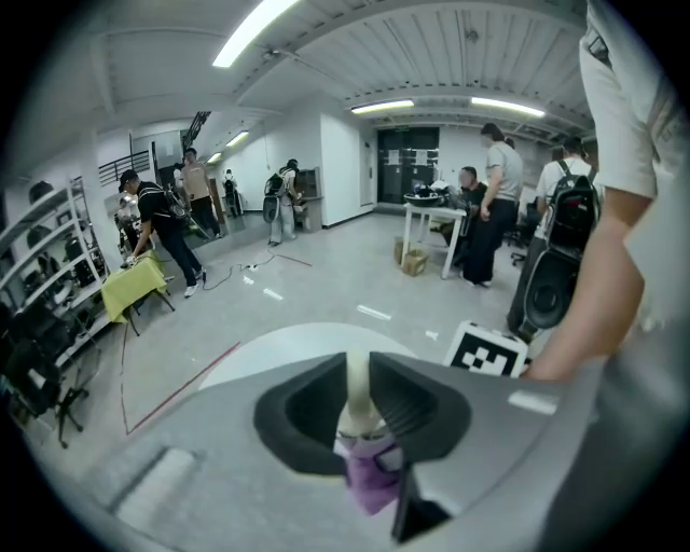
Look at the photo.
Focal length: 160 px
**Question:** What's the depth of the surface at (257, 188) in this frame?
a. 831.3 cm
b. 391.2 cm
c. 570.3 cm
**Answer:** b. 391.2 cm

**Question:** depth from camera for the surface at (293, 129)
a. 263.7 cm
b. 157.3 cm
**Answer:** a. 263.7 cm

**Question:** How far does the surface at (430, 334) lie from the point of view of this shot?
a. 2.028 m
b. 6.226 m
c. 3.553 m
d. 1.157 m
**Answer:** d. 1.157 m

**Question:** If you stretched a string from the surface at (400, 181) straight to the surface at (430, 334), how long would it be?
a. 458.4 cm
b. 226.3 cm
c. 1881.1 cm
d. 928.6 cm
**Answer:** a. 458.4 cm

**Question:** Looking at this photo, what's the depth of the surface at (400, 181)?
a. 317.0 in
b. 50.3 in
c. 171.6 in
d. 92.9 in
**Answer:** c. 171.6 in

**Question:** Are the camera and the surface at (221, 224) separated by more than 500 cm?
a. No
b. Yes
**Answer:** a. No

